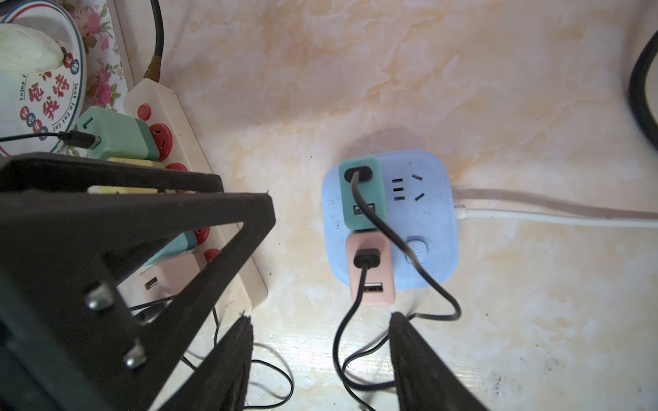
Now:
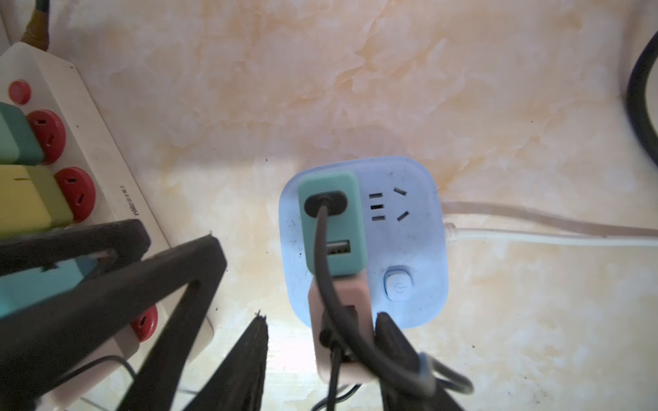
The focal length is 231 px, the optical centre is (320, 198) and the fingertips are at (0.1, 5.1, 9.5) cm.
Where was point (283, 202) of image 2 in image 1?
[324, 188]
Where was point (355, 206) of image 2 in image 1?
[378, 179]
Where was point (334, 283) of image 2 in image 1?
[363, 235]
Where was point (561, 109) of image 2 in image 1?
[565, 108]
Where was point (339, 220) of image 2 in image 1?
[366, 188]
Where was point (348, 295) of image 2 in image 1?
[373, 241]
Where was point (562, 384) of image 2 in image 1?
[573, 354]
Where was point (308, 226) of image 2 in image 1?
[346, 188]
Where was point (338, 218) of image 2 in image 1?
[365, 185]
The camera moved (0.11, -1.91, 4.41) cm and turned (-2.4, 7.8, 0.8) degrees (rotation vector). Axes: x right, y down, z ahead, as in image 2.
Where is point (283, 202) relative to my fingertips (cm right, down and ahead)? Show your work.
Match in image 1: (324, 188)
Lens distortion: small, but non-square pixels can throw off triangulation
Estimated depth ~ 14.5 cm
Right of the camera = (x - centre x) * depth / focal length = (283 - 320) * 14.5 / 231 = -2.3 cm
Down from the camera = (y - centre y) * depth / focal length = (202 - 198) * 14.5 / 231 = 0.3 cm
Offset = (right, down, depth) - fingertips = (-2.3, 0.3, 14.5) - (0.1, 5.1, 9.5) = (-2.4, -4.8, 5.0) cm
Between the fingers? no
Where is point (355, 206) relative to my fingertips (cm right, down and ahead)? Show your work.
Match in image 1: (378, 179)
Lens distortion: small, but non-square pixels can throw off triangulation
Estimated depth ~ 9.4 cm
Right of the camera = (x - centre x) * depth / focal length = (355 - 320) * 9.4 / 231 = 1.4 cm
Down from the camera = (y - centre y) * depth / focal length = (206 - 198) * 9.4 / 231 = 0.3 cm
Offset = (right, down, depth) - fingertips = (1.4, 0.3, 9.4) - (0.1, 5.1, 9.5) = (1.3, -4.8, -0.1) cm
Between the fingers? no
